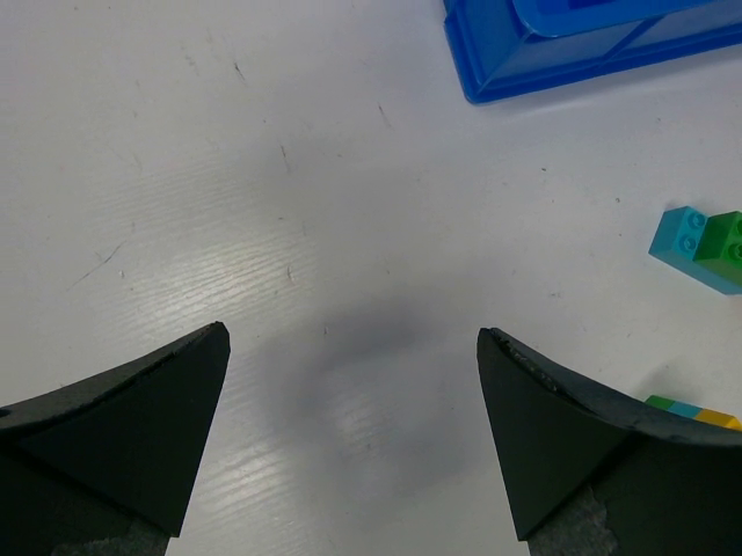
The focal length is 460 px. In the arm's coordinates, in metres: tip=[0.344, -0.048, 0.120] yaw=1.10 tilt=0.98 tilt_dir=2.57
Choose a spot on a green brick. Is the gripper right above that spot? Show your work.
Green brick: at (720, 249)
Going straight down, the gripper lands at: (333, 328)
Offset right in the picture ~ 0.221 m
Offset up in the picture ~ 0.048 m
Picture right, in the arm's axes = (cos(yaw), sin(yaw)) = (cos(1.10), sin(1.10)) = (0.454, 0.891)
Picture up, in the arm's axes = (-sin(yaw), cos(yaw)) = (-0.891, 0.454)
Move = offset right * picture right + offset up * picture up = 0.221 * (0.454, 0.891) + 0.048 * (-0.891, 0.454) = (0.058, 0.219) m
Target = tip + move = (0.344, -0.048) + (0.058, 0.219) = (0.402, 0.171) m
Distance to move = sqrt(0.058**2 + 0.219**2) = 0.227 m
Lined up (within 0.02 m)? 0.227 >= 0.02, so no
